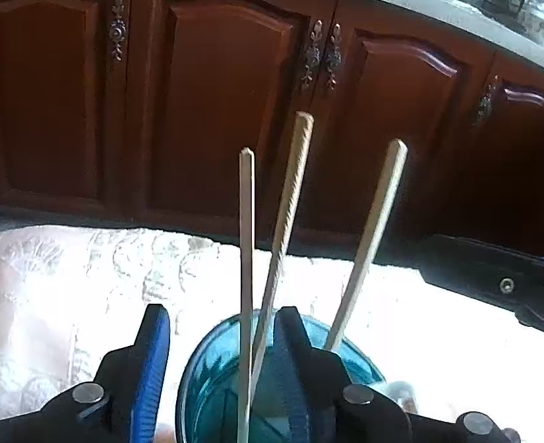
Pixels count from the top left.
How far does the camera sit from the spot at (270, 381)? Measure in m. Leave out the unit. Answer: 0.20
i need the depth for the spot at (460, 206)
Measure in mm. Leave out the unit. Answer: 1061
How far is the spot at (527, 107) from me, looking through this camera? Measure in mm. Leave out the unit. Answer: 865
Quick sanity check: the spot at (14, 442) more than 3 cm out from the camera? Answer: Yep.
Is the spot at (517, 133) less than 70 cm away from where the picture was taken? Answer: Nope.
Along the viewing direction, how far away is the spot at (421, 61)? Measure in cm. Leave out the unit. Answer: 79
